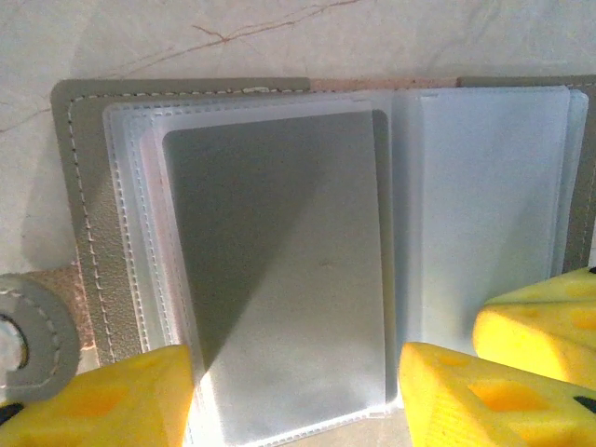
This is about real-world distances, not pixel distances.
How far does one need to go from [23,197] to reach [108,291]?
28 mm

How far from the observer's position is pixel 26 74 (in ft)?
0.256

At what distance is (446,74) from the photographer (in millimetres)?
106

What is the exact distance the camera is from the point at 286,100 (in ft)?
0.296

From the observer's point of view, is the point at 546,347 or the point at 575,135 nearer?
the point at 546,347

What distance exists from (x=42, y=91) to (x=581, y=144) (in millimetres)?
161

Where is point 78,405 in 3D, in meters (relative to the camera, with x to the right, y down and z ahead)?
(-0.040, 0.034, 0.068)

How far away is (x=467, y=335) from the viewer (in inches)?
4.58

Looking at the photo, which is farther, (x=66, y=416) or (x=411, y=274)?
(x=411, y=274)

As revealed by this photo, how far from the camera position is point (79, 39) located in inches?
3.12

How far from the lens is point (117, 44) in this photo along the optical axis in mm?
81

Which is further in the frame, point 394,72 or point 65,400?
point 394,72

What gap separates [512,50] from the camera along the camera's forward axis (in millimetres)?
110

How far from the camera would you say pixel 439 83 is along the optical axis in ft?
0.347

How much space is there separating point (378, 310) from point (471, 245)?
3.5cm

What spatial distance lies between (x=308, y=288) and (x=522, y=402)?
0.051m

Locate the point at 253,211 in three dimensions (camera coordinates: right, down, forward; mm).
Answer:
(-9, -3, 89)

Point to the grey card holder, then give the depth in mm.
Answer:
[88,233], 87 mm
